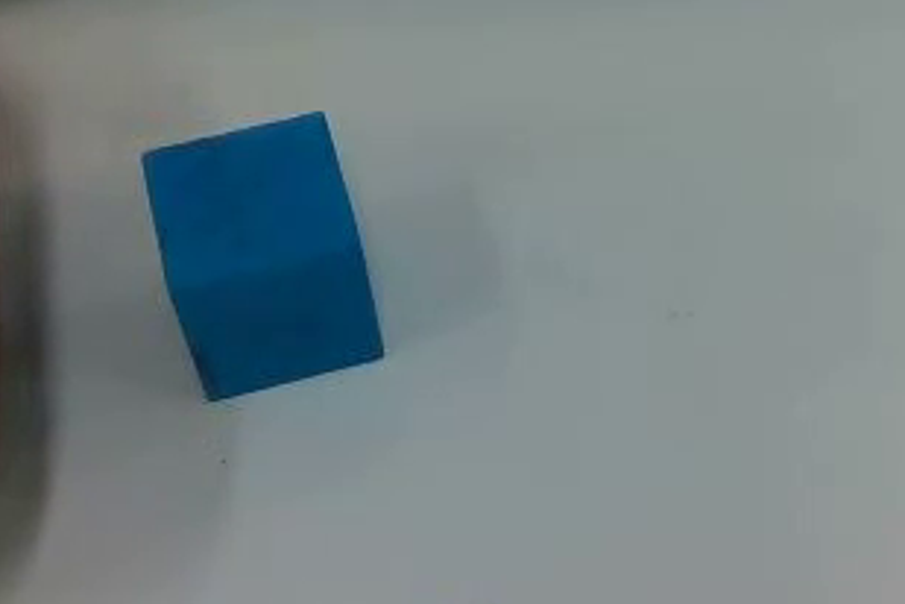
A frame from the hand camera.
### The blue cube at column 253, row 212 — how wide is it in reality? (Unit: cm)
Best guess: 4.8 cm.

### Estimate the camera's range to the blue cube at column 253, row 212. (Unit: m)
About 0.451 m from the camera.

